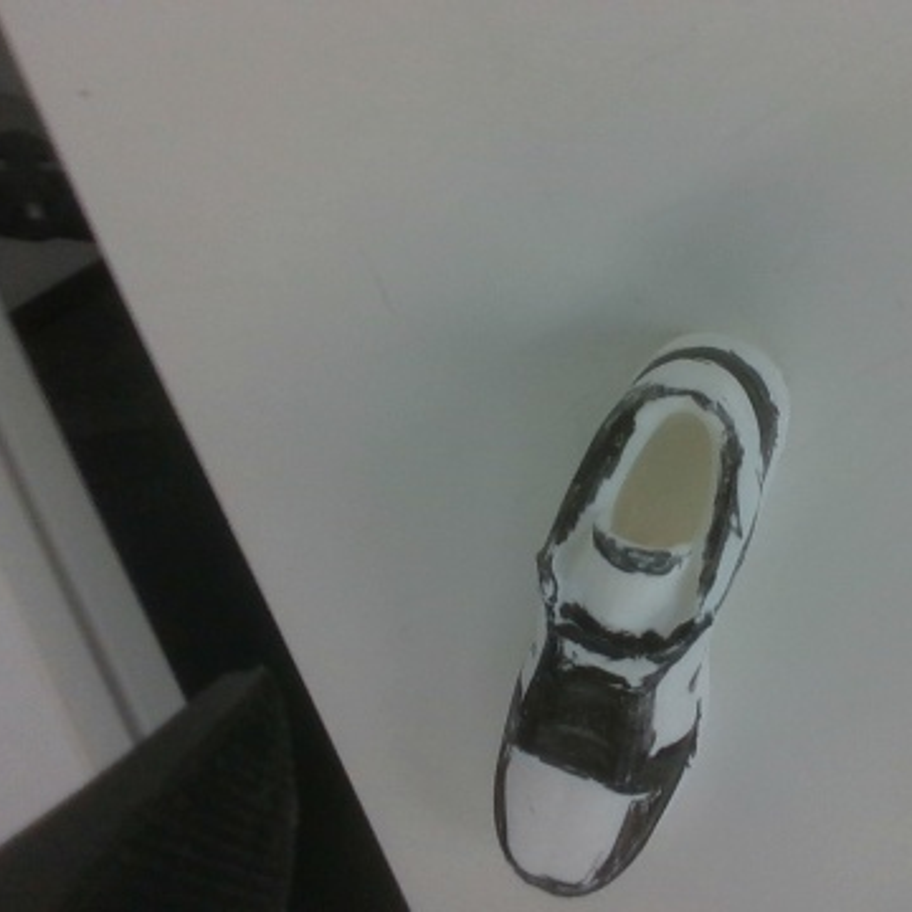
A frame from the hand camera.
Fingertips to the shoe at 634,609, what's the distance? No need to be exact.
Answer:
Approximately 0.15 meters.
